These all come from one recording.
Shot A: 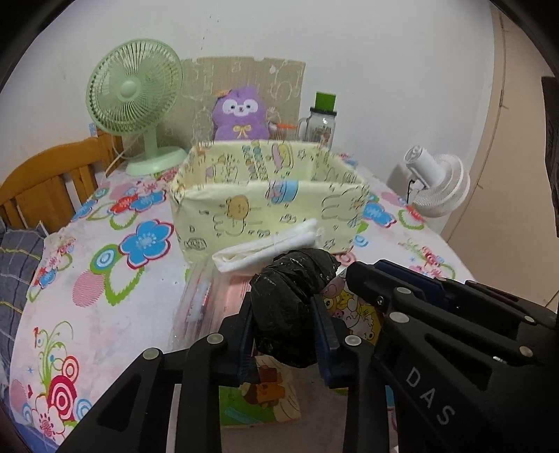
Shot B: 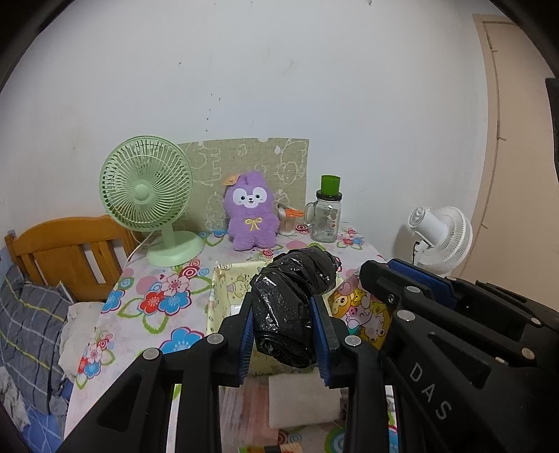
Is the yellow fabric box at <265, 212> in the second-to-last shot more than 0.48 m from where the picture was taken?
no
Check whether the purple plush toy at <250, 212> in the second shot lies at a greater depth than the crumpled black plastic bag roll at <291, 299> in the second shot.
yes
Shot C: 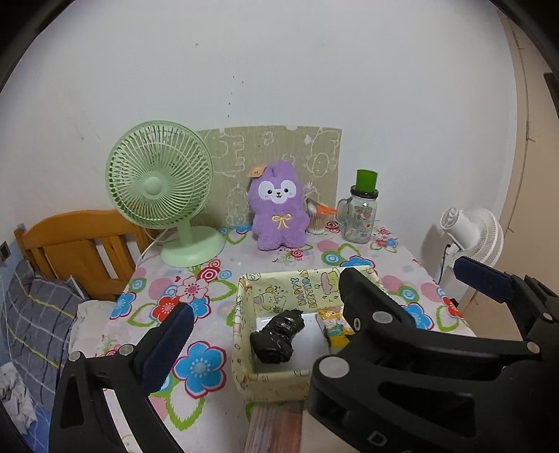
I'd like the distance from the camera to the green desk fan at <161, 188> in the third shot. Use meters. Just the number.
0.319
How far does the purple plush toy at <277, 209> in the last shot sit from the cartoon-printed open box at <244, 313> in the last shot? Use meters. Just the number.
0.293
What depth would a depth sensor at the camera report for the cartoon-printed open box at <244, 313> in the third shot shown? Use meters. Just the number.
0.251
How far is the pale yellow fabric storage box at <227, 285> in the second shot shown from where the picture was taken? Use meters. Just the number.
0.353
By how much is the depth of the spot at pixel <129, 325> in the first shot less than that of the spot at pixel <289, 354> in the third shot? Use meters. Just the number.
0.074
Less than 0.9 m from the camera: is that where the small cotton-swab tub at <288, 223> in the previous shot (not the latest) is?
yes
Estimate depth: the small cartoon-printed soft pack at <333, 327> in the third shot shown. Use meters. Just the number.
0.284
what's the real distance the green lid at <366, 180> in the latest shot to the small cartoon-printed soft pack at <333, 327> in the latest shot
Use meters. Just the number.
0.346
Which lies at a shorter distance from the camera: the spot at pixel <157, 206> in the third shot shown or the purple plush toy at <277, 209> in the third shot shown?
spot at pixel <157, 206> in the third shot shown
